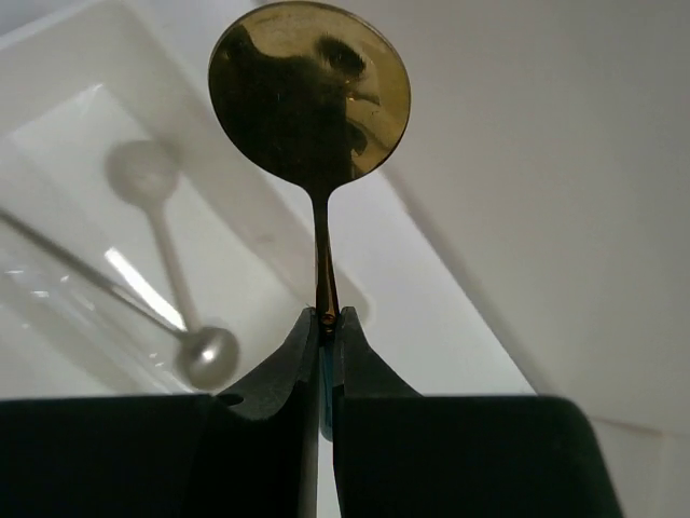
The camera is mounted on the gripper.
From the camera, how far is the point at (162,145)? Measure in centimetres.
30.7
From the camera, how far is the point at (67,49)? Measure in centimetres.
23.6
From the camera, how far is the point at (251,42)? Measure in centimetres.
9.9
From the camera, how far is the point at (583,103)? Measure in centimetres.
30.6
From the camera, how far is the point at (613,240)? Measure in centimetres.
37.9
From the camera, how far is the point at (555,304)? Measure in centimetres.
48.8
